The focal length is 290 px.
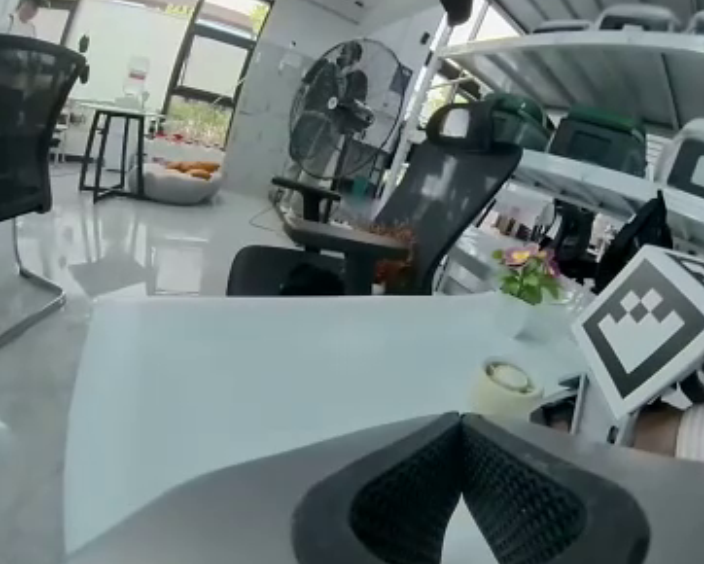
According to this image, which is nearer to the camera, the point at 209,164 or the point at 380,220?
the point at 380,220

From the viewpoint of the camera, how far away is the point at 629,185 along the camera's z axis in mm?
435

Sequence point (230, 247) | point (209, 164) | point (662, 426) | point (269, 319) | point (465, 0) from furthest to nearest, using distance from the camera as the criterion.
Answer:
1. point (209, 164)
2. point (230, 247)
3. point (465, 0)
4. point (269, 319)
5. point (662, 426)

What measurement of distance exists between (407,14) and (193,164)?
2.722 meters

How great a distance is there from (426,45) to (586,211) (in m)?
4.089

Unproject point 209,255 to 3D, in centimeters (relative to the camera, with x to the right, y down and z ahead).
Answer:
(-98.8, -17.2, 206.4)

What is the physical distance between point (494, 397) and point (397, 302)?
21.9cm

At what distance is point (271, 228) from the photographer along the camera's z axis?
2.801 metres

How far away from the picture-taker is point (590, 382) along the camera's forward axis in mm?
109

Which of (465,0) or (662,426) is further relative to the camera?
(465,0)

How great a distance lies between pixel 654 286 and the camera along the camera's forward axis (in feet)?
0.281

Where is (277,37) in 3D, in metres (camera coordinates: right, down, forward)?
(-1.135, -2.952, 3.147)

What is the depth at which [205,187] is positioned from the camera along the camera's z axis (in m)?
2.725

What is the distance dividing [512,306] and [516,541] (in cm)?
38.2

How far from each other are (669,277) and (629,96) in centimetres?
121.5

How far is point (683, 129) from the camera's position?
35.6 centimetres

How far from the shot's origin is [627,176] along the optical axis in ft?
1.440

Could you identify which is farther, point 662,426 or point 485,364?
point 485,364

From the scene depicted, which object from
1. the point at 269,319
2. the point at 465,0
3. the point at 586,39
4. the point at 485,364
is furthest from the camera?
the point at 465,0

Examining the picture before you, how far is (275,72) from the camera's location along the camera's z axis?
10.159ft

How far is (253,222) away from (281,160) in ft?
3.820

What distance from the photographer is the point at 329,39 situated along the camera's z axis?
3318mm

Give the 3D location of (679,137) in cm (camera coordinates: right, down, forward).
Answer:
(74.5, -36.3, 36.3)
